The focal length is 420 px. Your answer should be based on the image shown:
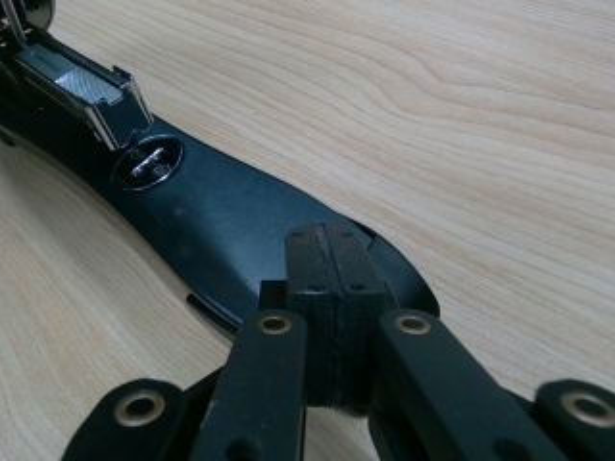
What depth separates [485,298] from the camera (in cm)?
12.6

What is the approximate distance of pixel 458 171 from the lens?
15.5 cm

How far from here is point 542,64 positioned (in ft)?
0.609

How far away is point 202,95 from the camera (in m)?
0.197

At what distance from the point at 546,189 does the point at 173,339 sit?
0.134 metres

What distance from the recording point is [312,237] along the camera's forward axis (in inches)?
3.68

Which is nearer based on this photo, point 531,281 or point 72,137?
point 531,281

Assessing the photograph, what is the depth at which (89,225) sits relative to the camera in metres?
0.156

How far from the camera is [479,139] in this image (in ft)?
0.537

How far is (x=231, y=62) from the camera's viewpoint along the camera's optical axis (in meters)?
0.210

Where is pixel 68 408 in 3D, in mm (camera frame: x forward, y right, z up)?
(117, -70, -52)

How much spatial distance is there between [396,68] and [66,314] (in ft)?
0.557

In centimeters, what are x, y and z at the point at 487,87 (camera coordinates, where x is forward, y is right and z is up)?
(18.1, 7.6, 6.1)

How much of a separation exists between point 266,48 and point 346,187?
0.104 meters

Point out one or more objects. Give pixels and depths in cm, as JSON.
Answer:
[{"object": "metal mechanism", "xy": [195, 206], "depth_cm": 13.7}]

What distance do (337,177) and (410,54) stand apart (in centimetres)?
8.3

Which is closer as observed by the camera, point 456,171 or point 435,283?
point 435,283

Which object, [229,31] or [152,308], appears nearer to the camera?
[152,308]
